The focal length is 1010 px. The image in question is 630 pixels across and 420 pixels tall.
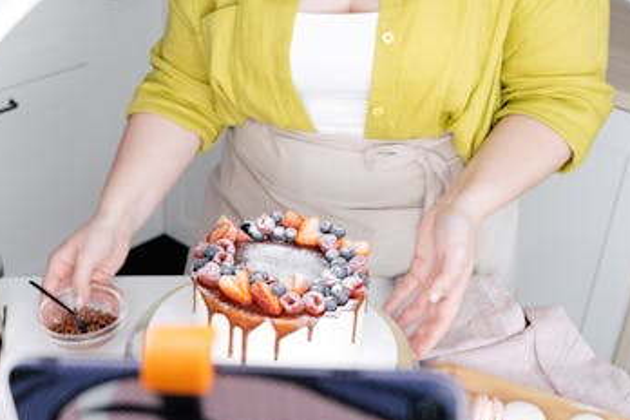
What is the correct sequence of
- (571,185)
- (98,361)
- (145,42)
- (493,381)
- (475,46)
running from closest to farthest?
(98,361)
(493,381)
(475,46)
(571,185)
(145,42)

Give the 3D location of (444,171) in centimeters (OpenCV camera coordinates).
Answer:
(17, -5, 137)

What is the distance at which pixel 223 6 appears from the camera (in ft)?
4.18

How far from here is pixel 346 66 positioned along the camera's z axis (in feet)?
4.09

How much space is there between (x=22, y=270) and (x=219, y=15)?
4.58 ft

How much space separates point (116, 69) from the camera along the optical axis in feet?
7.77

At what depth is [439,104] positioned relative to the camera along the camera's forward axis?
1269 millimetres

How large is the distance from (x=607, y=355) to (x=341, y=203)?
979mm

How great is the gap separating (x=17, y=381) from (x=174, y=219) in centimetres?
237

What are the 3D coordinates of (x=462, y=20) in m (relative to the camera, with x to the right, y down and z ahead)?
(0.18, -0.23, 1.21)

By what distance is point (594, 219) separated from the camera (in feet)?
6.66

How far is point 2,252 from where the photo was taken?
2.37 metres

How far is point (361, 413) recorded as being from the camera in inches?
14.4

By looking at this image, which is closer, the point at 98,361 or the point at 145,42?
the point at 98,361

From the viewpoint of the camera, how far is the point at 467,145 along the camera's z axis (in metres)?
1.31

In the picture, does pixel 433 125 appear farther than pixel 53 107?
No

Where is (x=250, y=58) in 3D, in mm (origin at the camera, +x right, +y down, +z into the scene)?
(-81, -190, 1258)

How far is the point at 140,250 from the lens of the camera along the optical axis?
273 cm

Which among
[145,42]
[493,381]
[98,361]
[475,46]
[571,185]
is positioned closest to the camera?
[98,361]

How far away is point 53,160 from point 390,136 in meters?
1.27

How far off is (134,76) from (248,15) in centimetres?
123

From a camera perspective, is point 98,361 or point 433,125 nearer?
point 98,361

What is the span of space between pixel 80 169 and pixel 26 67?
0.37m
